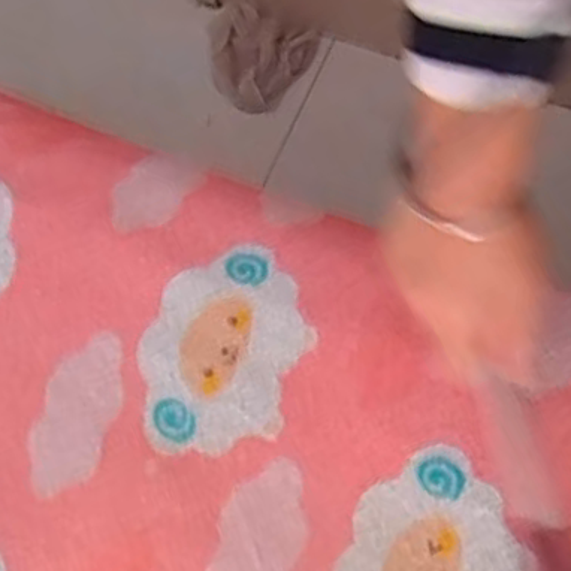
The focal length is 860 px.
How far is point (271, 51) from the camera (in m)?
1.190
